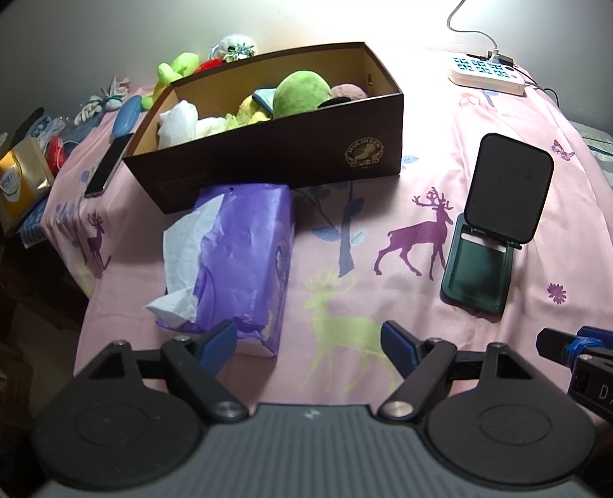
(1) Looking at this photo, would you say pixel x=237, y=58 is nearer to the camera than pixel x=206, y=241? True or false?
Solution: False
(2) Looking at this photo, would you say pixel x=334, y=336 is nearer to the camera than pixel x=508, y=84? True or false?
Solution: True
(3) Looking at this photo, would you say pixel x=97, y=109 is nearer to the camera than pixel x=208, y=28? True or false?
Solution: False
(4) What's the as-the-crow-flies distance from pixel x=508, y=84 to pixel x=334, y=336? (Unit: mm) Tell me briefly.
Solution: 571 millimetres or so.
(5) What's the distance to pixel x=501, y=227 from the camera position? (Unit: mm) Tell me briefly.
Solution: Estimated at 206 millimetres.
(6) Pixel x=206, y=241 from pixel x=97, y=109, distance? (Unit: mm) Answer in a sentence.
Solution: The distance is about 873 millimetres.
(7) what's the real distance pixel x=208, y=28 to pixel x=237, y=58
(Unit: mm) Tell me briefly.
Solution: Just about 159 millimetres.
